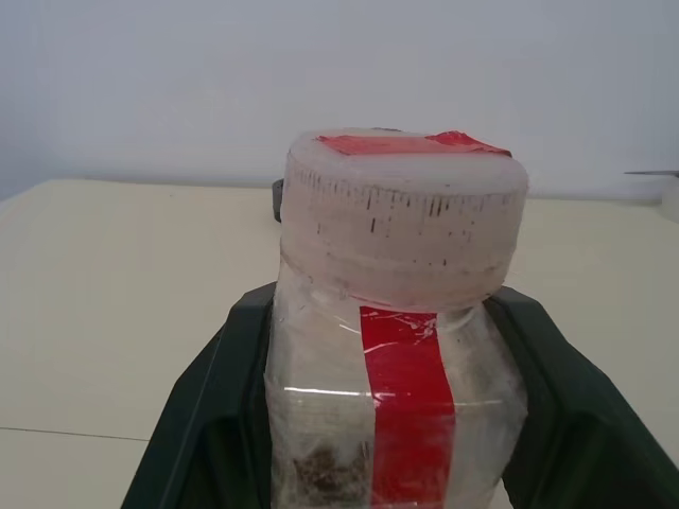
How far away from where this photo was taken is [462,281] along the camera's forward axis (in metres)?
0.062

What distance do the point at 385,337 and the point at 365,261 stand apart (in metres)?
0.013

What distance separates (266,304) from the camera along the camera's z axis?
0.244ft

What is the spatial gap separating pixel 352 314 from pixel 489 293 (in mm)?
22

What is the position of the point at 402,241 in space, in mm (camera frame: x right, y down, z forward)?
(9, -2, 58)

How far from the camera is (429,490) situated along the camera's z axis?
0.210 ft

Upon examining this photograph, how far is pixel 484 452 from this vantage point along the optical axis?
63 millimetres

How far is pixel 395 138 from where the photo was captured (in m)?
0.069

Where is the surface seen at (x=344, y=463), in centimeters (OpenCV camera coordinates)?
(0.1, 3.1, 6.2)

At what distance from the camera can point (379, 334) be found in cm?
6.3

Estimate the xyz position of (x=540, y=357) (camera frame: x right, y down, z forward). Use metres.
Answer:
(0.031, 0.016, 0.064)

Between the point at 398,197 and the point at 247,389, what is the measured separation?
0.035 metres

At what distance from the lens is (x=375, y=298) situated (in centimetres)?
6.3

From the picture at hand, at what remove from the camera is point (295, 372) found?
6.1cm

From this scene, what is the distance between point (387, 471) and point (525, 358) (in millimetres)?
28

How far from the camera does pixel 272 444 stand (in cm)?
6.4
